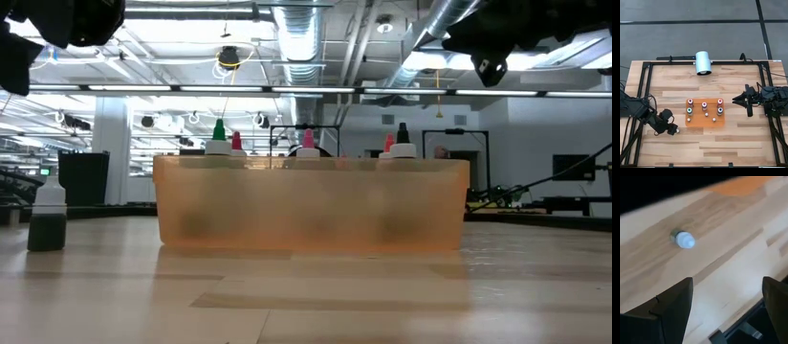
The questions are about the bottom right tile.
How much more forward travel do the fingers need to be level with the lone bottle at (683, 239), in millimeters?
Approx. 71mm
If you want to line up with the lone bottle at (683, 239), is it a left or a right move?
Left
